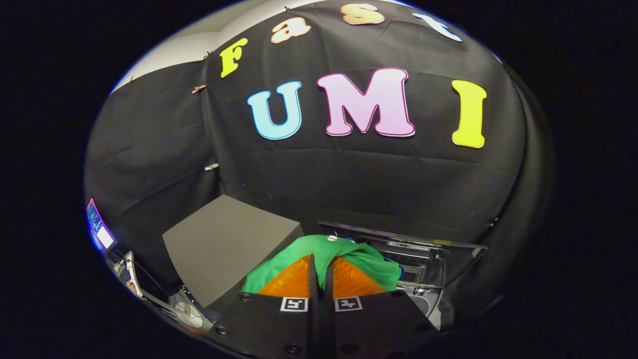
Does this frame include the grey box?
yes

What's the distance to the surface at (x=294, y=112) from the camera position, in centimeters?
65.4

